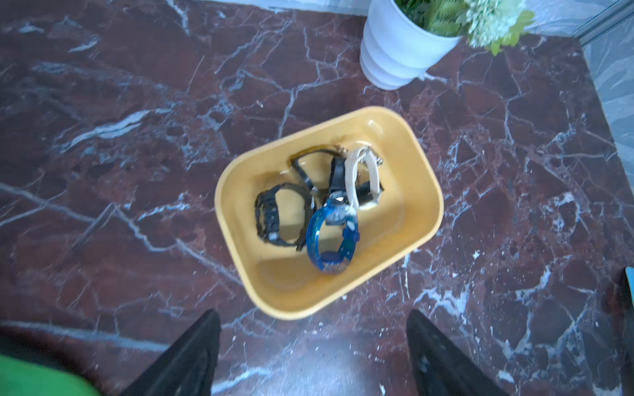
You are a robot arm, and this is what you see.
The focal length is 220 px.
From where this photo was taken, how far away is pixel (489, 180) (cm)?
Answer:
around 37.3 centimeters
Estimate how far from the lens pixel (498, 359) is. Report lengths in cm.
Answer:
around 31.6 centimeters
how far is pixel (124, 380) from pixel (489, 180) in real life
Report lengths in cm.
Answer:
around 54.8 centimeters
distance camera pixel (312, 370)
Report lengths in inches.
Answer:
around 10.4 inches
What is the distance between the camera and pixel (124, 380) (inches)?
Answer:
around 8.9 inches
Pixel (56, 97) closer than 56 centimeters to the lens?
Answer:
yes
